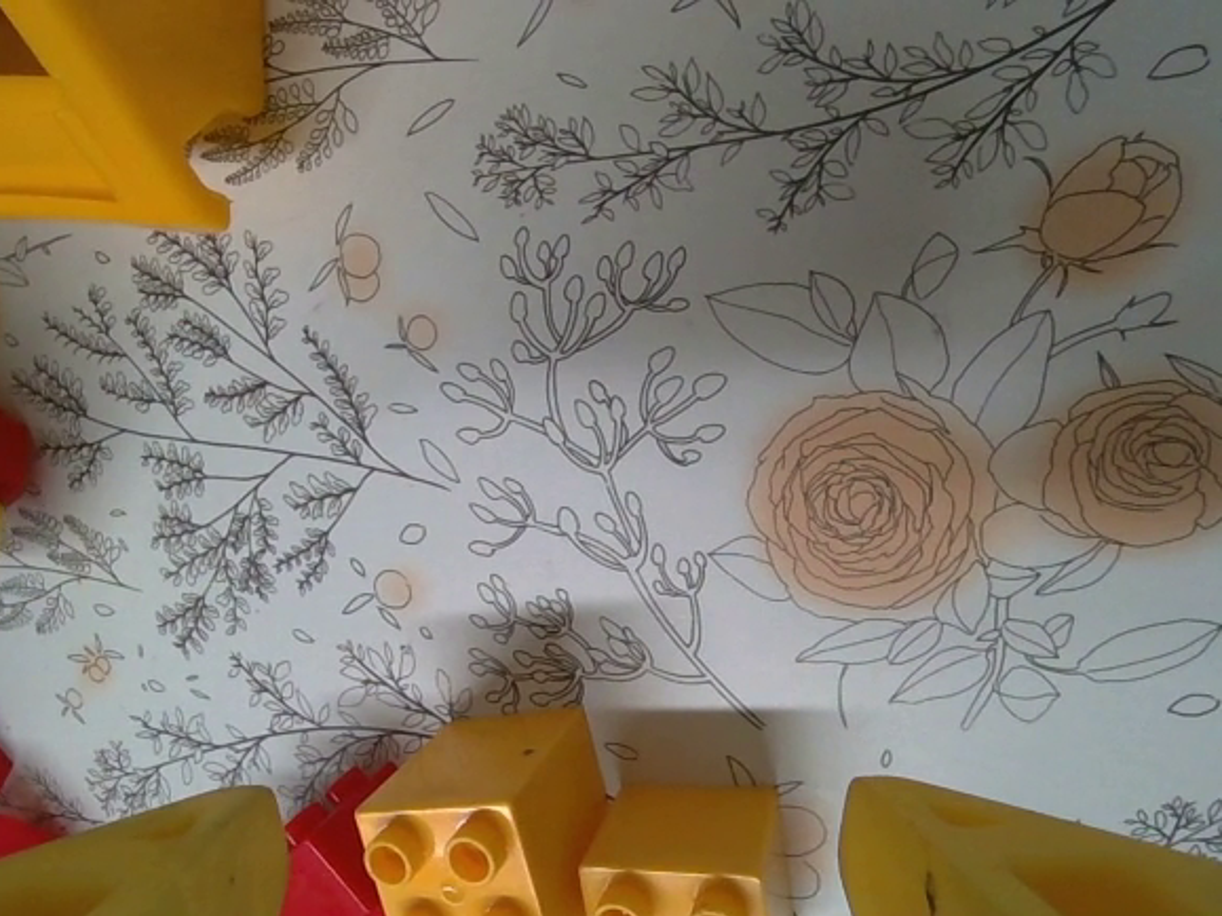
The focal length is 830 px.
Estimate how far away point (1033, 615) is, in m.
0.14
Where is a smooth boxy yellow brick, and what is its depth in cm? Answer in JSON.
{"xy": [478, 832], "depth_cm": 13.4}
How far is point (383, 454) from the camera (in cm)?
17.3
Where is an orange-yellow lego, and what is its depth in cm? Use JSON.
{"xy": [684, 864], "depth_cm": 13.8}
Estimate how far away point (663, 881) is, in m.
0.14
